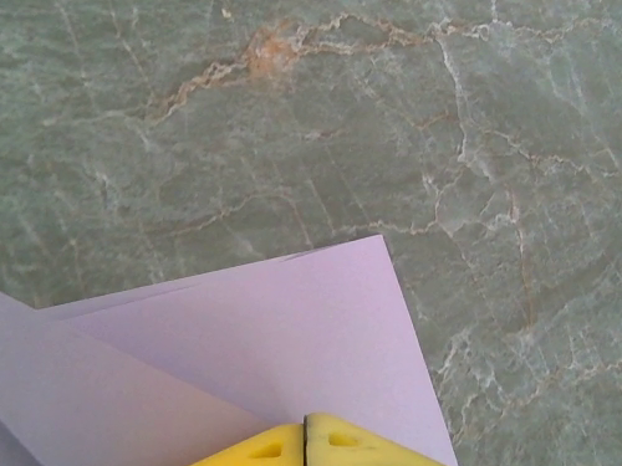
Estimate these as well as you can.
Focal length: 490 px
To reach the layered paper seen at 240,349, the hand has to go left.
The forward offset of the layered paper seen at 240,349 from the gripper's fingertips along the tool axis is 0.9 centimeters.
